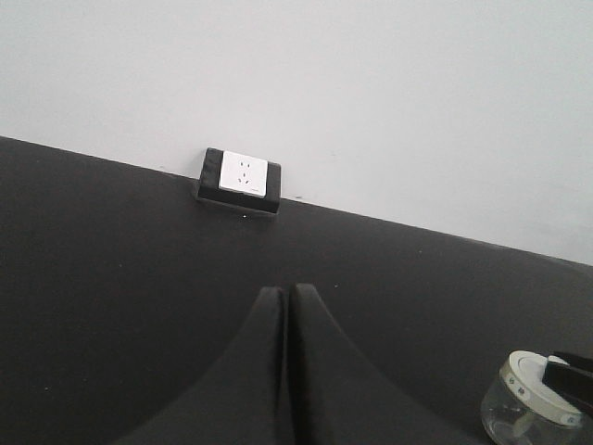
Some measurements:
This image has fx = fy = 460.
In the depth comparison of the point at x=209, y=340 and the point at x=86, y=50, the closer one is the point at x=209, y=340.
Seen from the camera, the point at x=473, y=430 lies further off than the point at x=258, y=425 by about 407 mm.
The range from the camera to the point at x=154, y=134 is 835 mm.
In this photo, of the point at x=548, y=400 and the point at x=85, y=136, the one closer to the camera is the point at x=548, y=400.
